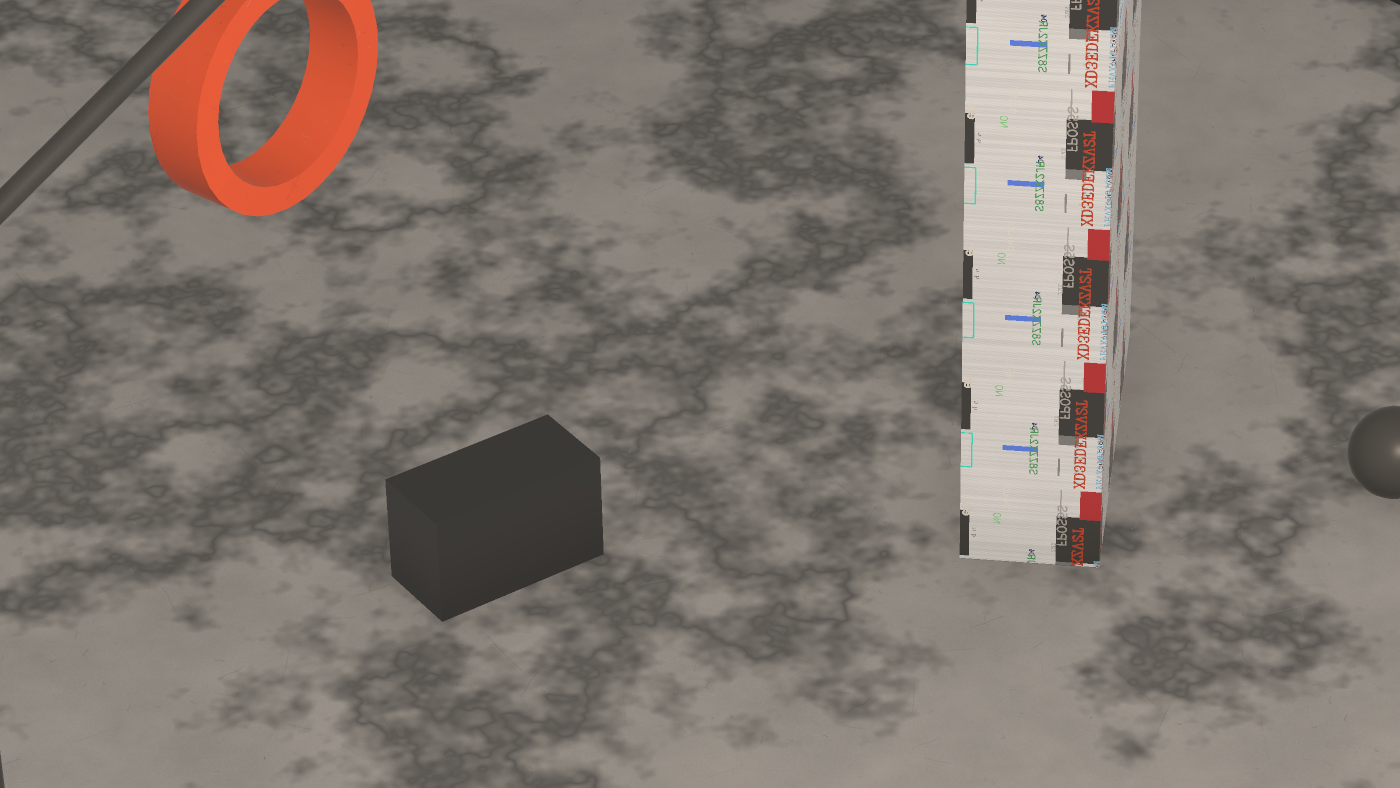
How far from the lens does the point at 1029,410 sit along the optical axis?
6.642 ft

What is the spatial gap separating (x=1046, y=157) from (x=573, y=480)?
24.9 cm

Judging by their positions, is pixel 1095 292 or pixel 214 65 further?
pixel 1095 292

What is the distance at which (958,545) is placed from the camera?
208.0cm

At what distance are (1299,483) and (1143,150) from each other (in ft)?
0.921

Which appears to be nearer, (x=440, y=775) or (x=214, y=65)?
(x=214, y=65)

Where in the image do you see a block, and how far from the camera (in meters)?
[495,517], 2.033 meters

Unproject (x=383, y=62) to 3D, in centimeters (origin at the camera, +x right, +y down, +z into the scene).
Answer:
(-15.6, -16.4, 242.6)

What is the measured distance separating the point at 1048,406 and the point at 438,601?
0.265m

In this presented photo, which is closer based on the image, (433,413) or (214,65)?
(214,65)

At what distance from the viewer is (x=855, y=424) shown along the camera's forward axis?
2.157 m

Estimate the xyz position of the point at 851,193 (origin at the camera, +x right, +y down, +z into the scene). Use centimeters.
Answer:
(7.1, -9.4, 231.6)

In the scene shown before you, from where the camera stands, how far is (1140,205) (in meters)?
2.302

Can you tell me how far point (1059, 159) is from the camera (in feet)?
6.415

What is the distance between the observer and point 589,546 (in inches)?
81.61

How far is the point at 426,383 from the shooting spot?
2190 millimetres

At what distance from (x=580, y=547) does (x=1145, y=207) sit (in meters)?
0.378

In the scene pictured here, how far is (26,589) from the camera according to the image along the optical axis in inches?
81.39
